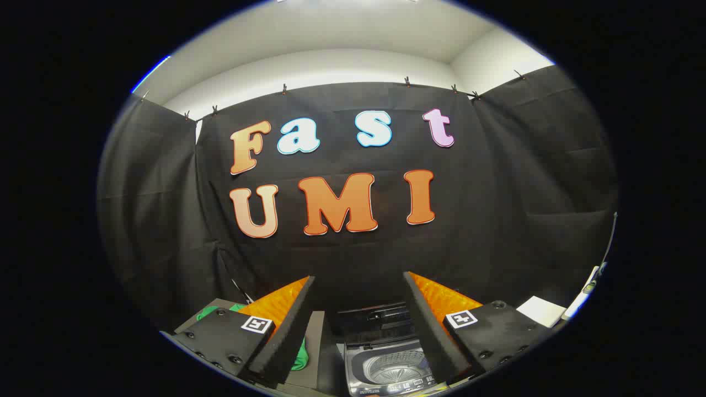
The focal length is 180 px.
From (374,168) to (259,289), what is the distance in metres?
1.14

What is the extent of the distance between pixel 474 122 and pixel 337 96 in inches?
38.62

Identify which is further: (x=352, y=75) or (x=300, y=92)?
(x=352, y=75)

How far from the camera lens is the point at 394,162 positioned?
0.92 meters

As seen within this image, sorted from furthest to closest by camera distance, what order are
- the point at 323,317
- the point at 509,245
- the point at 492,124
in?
1. the point at 492,124
2. the point at 509,245
3. the point at 323,317

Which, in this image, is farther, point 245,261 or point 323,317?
point 245,261

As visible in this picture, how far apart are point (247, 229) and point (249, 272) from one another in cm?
35.0

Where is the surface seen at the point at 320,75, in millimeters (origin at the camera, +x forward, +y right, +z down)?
(1007, -279, -1137)

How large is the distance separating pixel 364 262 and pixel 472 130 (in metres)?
1.21

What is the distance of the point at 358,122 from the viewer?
0.93 meters

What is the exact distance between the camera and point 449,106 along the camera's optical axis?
0.97 m

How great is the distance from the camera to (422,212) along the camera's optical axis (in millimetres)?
923

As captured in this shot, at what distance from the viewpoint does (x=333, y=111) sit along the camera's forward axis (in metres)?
0.93

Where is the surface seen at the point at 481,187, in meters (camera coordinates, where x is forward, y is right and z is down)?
(0.942, 0.783, -0.131)

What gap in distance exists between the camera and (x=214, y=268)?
82.2cm

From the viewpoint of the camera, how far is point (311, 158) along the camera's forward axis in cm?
91.5

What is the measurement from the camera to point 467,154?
954 mm

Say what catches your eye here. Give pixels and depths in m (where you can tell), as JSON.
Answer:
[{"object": "small grey top-loading washing machine", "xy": [386, 369]}, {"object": "thin dark stick", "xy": [240, 291], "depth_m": 0.927}]
